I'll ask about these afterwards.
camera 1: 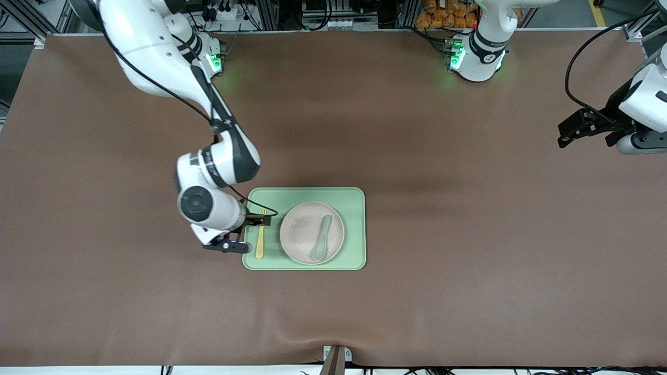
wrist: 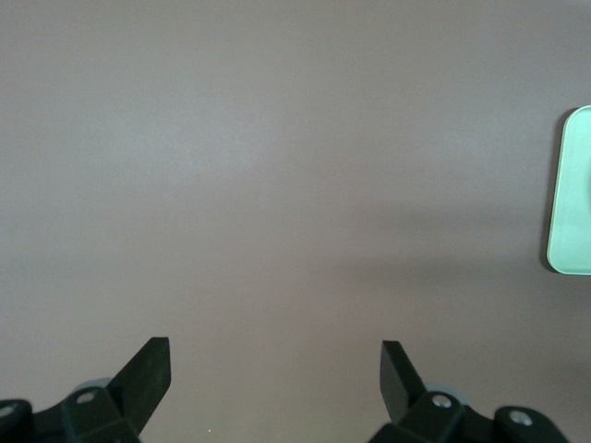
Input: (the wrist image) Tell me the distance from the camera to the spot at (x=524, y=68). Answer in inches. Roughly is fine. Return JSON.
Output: {"value_in": 22}
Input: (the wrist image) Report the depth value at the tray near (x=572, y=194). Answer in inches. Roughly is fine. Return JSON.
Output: {"value_in": 22}
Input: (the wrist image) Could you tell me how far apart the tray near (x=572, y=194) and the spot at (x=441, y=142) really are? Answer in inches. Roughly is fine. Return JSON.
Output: {"value_in": 9}
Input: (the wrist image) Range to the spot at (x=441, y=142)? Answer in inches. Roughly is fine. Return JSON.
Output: {"value_in": 22}
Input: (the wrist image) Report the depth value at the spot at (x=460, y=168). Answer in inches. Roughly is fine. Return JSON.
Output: {"value_in": 22}
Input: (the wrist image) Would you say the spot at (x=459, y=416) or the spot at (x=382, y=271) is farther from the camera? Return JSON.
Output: {"value": "spot at (x=382, y=271)"}
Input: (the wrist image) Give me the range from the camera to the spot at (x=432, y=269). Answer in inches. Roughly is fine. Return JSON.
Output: {"value_in": 23}
